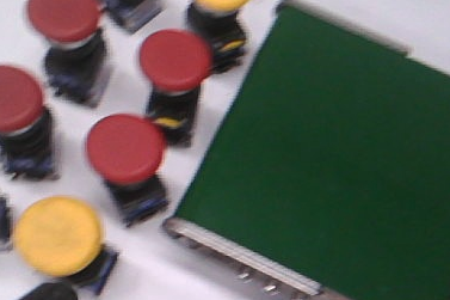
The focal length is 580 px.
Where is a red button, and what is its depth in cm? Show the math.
Pixel: (176, 59)
Opposite edges: (140, 60), (210, 60)
Size in pixels = 210 − 140 = 70 px
Physical size ≈ 3.6 cm
Distance = focal length × physical size ÷ size in pixels = 580 × 3.6 ÷ 70 = 29.8 cm
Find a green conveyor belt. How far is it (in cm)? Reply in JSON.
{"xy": [375, 173], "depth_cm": 30.7}
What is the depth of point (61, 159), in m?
0.356
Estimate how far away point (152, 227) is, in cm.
34.8
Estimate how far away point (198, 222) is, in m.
0.281
